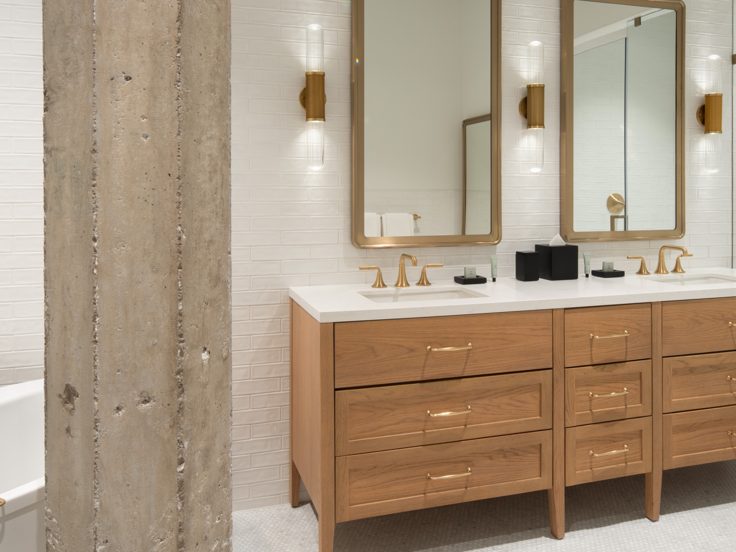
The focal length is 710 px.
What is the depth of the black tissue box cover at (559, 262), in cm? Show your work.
Edge pixels: (535, 249), (578, 249)
Actual size ≈ 18.5 cm
Size in the image = 578 − 535 = 43 px
Distance = focal length × actual size ÷ size in the image = 710 × 18.5 ÷ 43 = 305.5 cm
